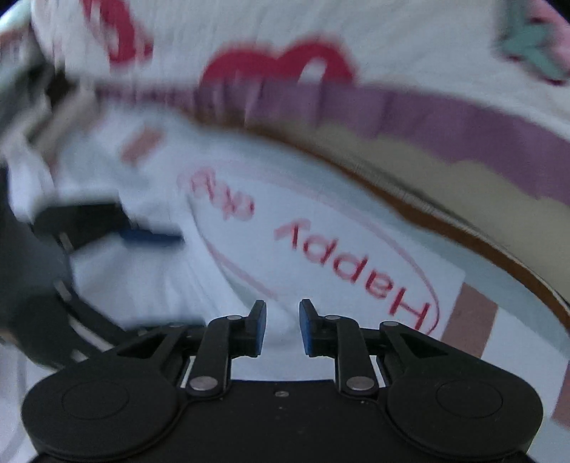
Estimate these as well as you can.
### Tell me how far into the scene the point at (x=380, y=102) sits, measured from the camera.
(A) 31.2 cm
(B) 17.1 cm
(B)

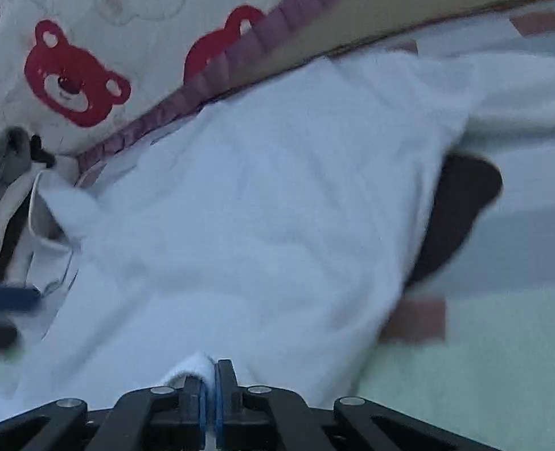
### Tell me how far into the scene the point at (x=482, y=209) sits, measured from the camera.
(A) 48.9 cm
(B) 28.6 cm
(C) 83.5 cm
(B)

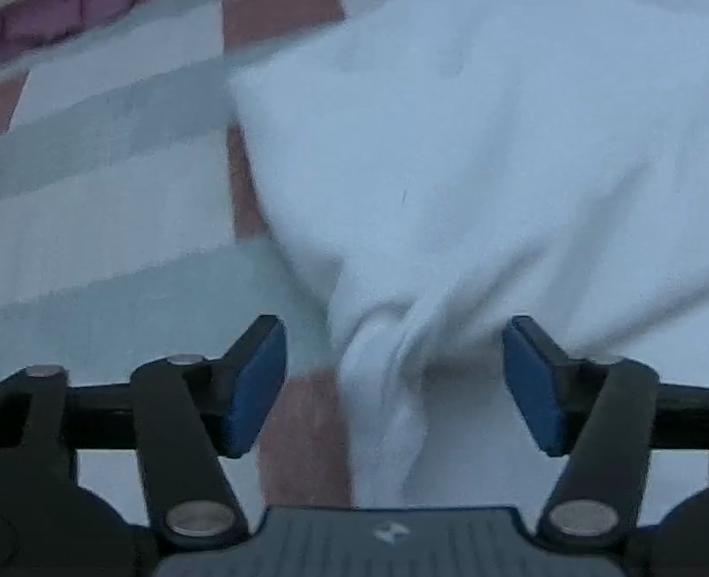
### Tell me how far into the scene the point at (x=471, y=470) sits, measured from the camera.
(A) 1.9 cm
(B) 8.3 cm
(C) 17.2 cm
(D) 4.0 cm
(C)

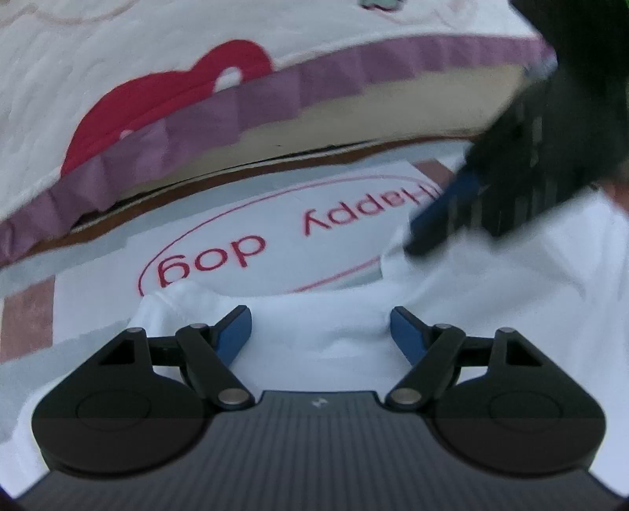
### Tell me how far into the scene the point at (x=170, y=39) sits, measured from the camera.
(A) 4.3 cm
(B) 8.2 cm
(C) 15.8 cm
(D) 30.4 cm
(C)

